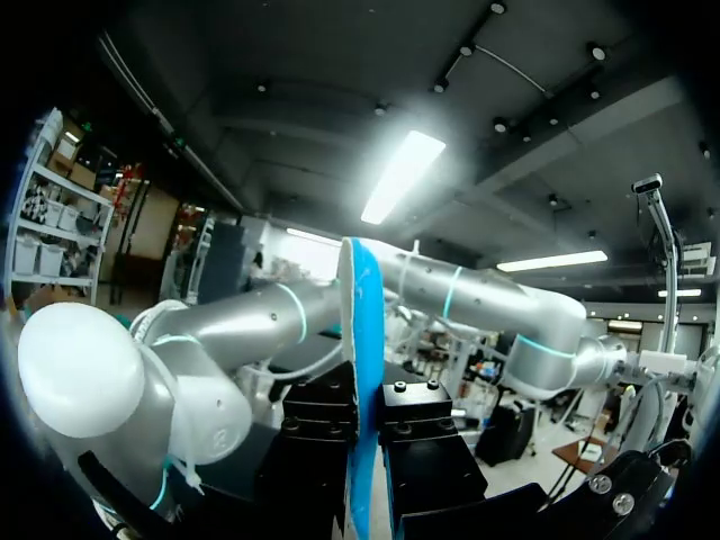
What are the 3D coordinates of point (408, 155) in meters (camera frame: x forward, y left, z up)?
(1.801, -0.353, 1.016)

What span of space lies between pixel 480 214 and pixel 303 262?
3.387 metres

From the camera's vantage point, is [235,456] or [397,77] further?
[397,77]

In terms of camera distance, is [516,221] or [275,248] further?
[275,248]

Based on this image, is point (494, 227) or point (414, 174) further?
point (494, 227)

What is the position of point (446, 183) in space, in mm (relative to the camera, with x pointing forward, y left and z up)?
(2748, -1004, 1176)

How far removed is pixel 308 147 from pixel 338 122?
2.245 feet

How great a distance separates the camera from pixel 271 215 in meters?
4.284

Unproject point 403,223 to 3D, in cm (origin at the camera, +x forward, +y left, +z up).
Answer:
(400.9, -62.7, 91.8)

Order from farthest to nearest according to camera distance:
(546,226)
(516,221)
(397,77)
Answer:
(516,221)
(546,226)
(397,77)

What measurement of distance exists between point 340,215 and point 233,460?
443.1 centimetres

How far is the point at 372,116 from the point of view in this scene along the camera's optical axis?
2.051 metres

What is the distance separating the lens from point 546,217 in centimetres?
253.4

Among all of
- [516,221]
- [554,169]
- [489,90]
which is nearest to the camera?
[489,90]

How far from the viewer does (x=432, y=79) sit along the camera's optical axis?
1386mm

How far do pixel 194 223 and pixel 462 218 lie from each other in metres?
4.502

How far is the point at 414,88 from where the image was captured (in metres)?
1.547

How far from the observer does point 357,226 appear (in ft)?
14.813

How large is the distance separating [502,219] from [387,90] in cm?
232.4

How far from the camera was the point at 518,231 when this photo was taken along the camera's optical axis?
3.043 meters

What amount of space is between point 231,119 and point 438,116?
7.711 ft

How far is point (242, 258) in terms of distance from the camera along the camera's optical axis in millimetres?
1621

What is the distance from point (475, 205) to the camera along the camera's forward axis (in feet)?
9.310
